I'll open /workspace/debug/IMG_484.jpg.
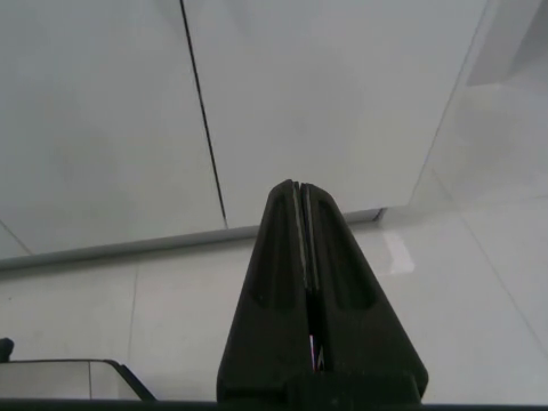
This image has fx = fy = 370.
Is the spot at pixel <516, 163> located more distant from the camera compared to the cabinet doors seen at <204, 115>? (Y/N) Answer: Y
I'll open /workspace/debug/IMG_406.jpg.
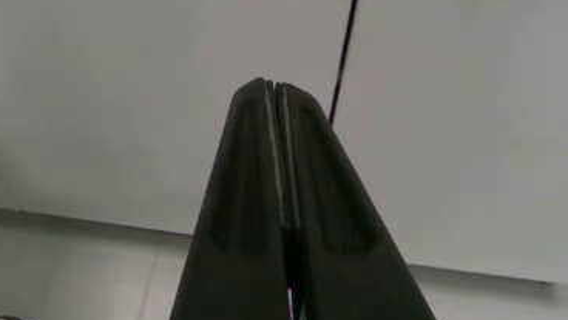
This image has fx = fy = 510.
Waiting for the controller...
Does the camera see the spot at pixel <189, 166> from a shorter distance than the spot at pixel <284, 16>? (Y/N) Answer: N
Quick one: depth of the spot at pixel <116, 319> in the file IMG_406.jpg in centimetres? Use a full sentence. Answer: Looking through the camera, the spot at pixel <116, 319> in the file IMG_406.jpg is about 67.5 cm away.
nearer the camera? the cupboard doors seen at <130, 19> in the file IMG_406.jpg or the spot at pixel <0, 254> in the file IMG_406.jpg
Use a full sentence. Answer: Of the two, the cupboard doors seen at <130, 19> in the file IMG_406.jpg and the spot at pixel <0, 254> in the file IMG_406.jpg, the one nearest the camera is the cupboard doors seen at <130, 19> in the file IMG_406.jpg.
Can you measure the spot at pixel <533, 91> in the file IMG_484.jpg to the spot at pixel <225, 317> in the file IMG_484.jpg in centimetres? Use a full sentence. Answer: The 3D distance between the spot at pixel <533, 91> in the file IMG_484.jpg and the spot at pixel <225, 317> in the file IMG_484.jpg comes to 113.8 cm.
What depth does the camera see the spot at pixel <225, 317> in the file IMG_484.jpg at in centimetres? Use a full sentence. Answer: The estimated depth of the spot at pixel <225, 317> in the file IMG_484.jpg from the camera is 71.7 cm.
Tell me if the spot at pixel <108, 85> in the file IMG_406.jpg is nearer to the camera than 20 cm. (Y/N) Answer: N
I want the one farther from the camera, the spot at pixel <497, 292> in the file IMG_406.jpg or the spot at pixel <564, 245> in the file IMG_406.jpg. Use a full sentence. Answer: Seen from the camera, of the spot at pixel <497, 292> in the file IMG_406.jpg and the spot at pixel <564, 245> in the file IMG_406.jpg the further one is the spot at pixel <497, 292> in the file IMG_406.jpg.
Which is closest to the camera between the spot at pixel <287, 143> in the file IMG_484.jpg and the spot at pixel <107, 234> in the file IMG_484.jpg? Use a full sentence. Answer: The nearer to the camera, of the spot at pixel <287, 143> in the file IMG_484.jpg and the spot at pixel <107, 234> in the file IMG_484.jpg, is the spot at pixel <287, 143> in the file IMG_484.jpg.
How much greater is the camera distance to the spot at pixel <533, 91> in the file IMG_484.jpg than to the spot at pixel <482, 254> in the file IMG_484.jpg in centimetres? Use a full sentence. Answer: Seen from the camera, the spot at pixel <533, 91> in the file IMG_484.jpg lies further off than the spot at pixel <482, 254> in the file IMG_484.jpg by about 33.9 cm.
